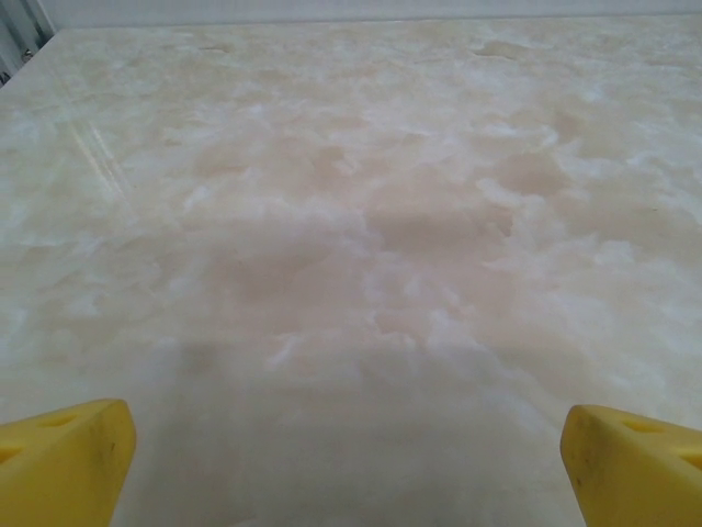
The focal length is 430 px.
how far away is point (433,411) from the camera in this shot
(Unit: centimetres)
15.2 centimetres.
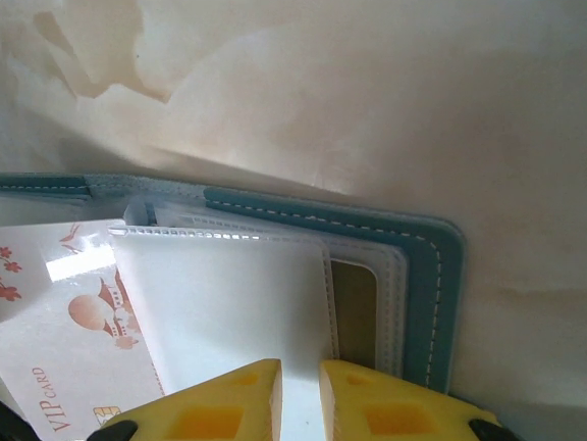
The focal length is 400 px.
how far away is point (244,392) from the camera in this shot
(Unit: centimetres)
7.3 centimetres.
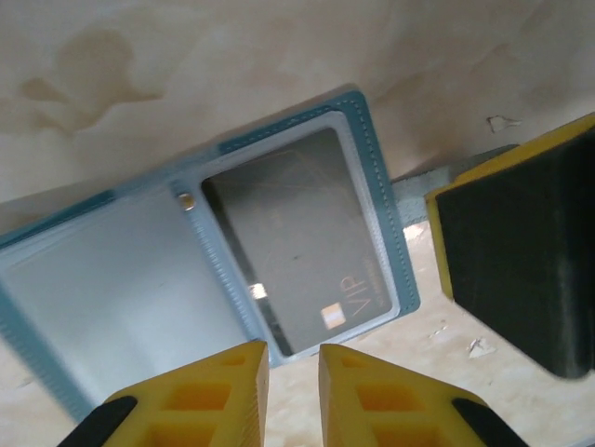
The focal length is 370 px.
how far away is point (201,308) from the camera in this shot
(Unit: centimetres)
14.5 centimetres.
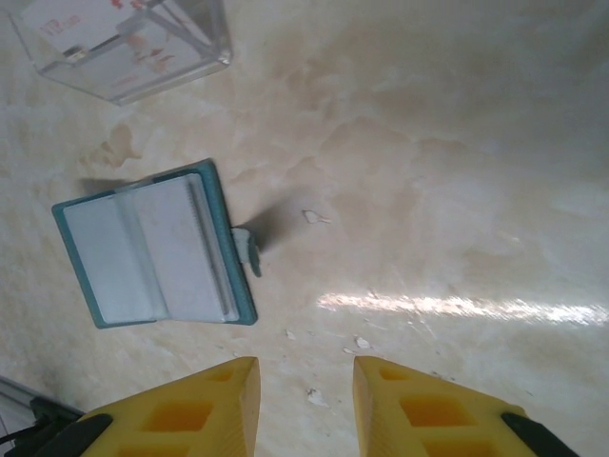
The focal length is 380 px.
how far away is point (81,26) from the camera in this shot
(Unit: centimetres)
19.1 centimetres.
